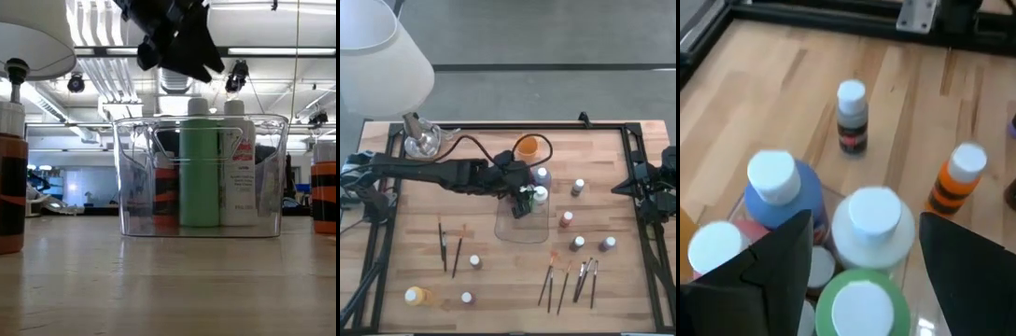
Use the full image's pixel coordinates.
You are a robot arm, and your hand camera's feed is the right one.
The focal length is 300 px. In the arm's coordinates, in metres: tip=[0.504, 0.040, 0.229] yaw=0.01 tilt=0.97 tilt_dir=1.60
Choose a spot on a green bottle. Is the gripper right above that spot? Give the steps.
Green bottle: pixel (860, 303)
Going straight down, the gripper lands at: (863, 273)
Gap right in the picture ≈ -0.002 m
Gap up in the picture ≈ -0.020 m
Picture right, in the arm's axes = (cos(yaw), sin(yaw)) = (cos(0.01), sin(0.01)) = (1.000, 0.010)
Picture up, in the arm's axes = (-sin(yaw), cos(yaw)) = (-0.010, 1.000)
Move = gap right × picture right + gap up × picture up = -0.002 × (1.000, 0.010) + (-0.020) × (-0.010, 1.000) = (-0.002, -0.020) m
Goal = tip + move = (0.504, 0.040) + (-0.002, -0.020) = (0.502, 0.020) m
Length of the move = √((-0.002)² + (-0.020)²) = 0.02010 m
Lined up (within 0.02 m)? 0.02010 ≥ 0.02, so no
